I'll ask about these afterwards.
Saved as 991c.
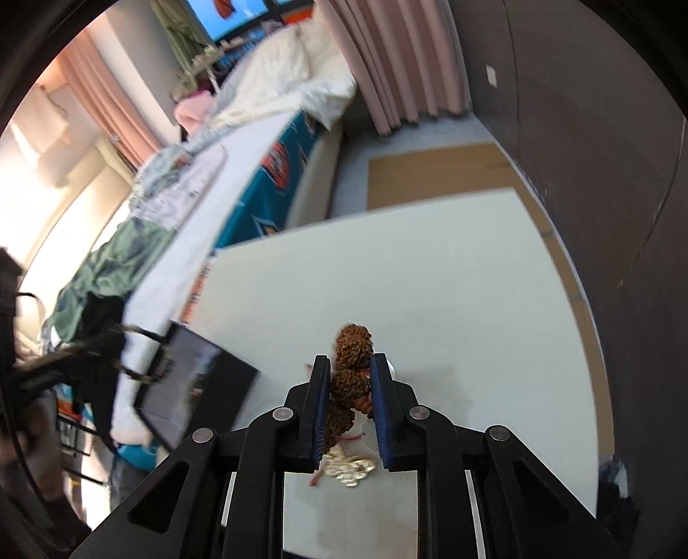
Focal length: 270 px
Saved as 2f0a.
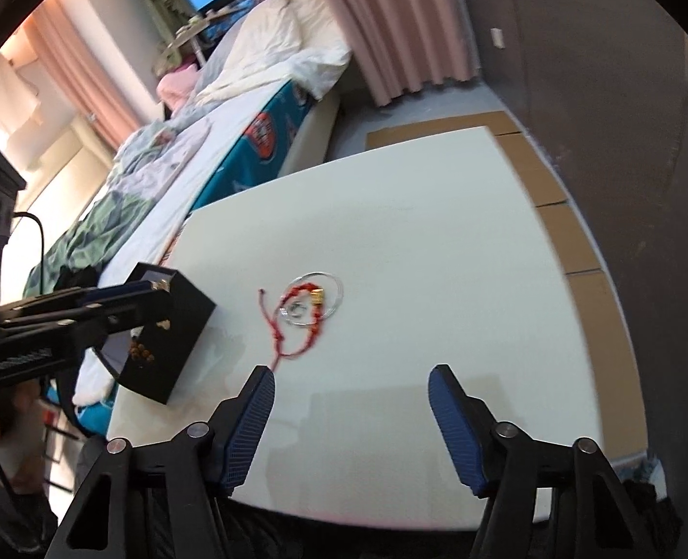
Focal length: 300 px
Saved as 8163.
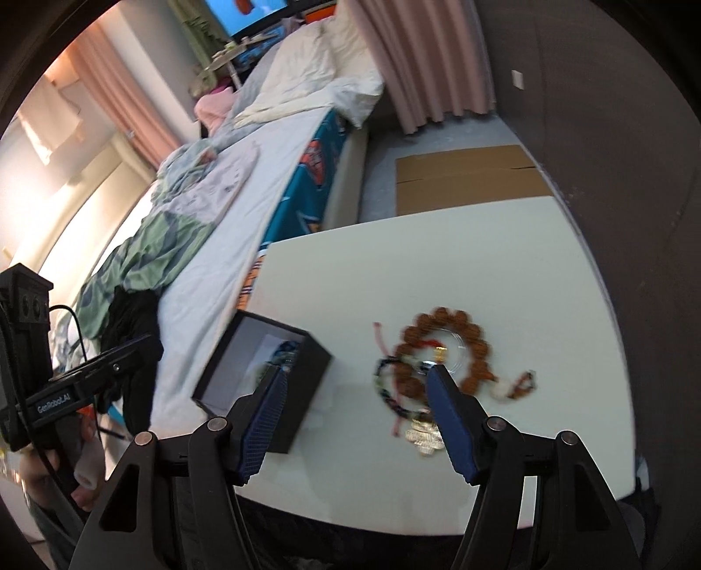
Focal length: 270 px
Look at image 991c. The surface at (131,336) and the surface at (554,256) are 1102 millimeters apart.
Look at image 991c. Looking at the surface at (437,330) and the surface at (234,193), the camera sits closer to the surface at (437,330).
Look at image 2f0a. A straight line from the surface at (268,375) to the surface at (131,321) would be 84 millimeters long.
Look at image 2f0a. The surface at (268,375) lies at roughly 110 millimeters from the camera.
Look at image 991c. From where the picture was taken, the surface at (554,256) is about 638 millimeters away.
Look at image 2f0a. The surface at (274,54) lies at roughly 1068 millimeters from the camera.
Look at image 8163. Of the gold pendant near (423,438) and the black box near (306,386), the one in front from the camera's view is the gold pendant.
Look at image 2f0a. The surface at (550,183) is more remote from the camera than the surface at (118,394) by 497 millimeters.
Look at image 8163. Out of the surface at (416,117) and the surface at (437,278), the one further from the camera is the surface at (416,117).
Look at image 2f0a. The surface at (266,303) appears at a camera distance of 254 millimeters.
